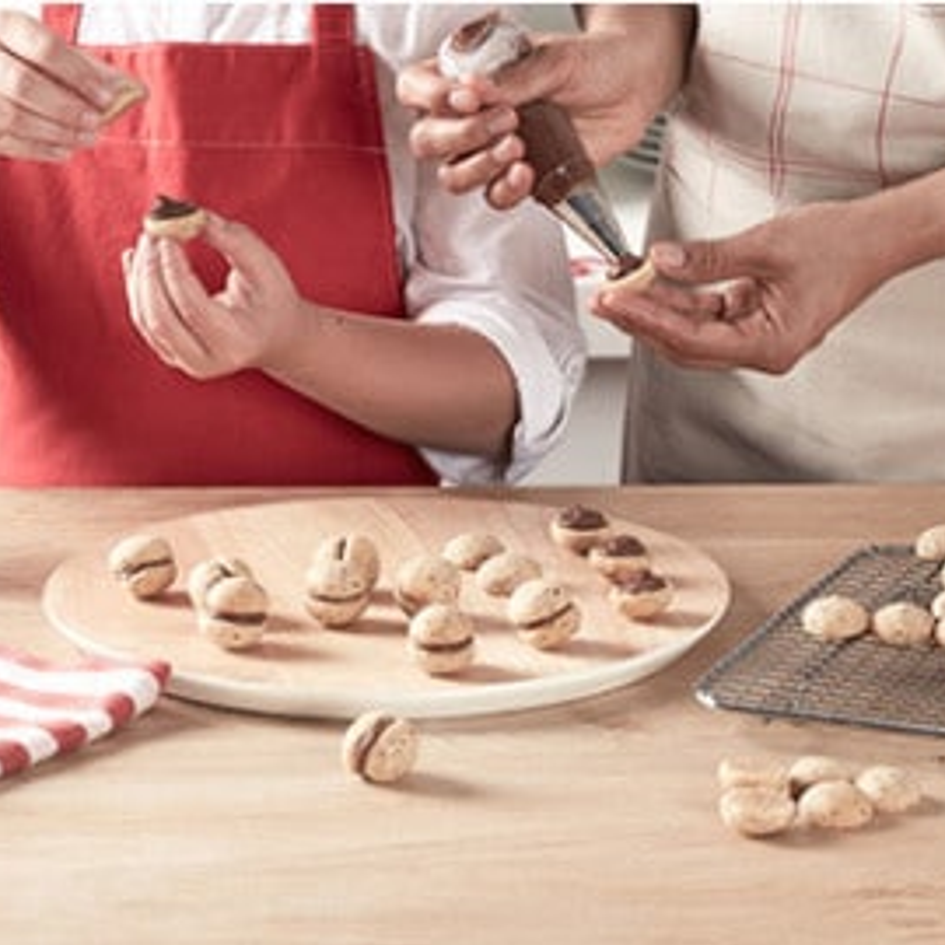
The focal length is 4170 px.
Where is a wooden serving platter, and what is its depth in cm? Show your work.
Position in the image: (379, 635)
Edge pixels: (43, 600), (715, 614)
Apparent size = sqrt((715 - 43)^2 + (614 - 600)^2) = 672 px
Real size: about 33.6 cm
Depth = focal length * real size / apparent size = 4170 * 33.6 / 672 = 208.5 cm
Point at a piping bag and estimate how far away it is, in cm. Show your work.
Position in the image: (544, 138)
Edge pixels: (470, 22), (624, 271)
Apparent size = sqrt((624 - 470)^2 + (271 - 22)^2) = 293 px
Real size: about 16.3 cm
Depth = focal length * real size / apparent size = 4170 * 16.3 / 293 = 232.0 cm
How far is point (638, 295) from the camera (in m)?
2.27
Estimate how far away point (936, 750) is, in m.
1.97
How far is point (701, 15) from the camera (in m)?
2.50
